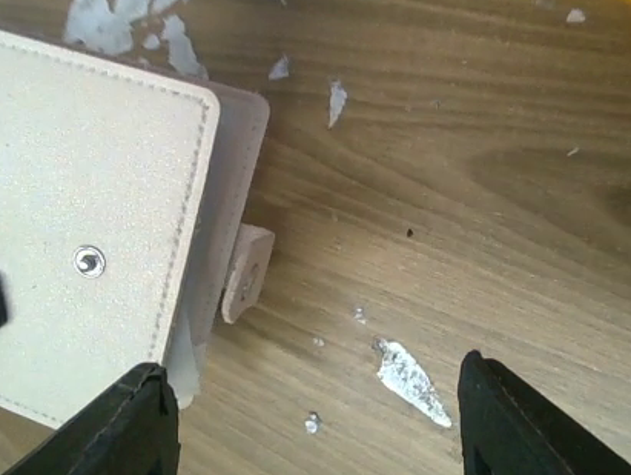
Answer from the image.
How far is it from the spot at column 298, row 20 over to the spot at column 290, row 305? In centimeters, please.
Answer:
approximately 9.3 centimetres
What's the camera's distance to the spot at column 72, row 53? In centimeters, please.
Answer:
approximately 14.4 centimetres
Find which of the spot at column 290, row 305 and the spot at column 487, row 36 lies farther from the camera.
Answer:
the spot at column 290, row 305
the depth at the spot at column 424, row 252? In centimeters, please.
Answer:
approximately 17.5 centimetres
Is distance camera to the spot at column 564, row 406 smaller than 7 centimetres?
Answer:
no
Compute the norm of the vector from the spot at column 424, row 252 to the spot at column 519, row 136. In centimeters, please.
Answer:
approximately 4.2 centimetres
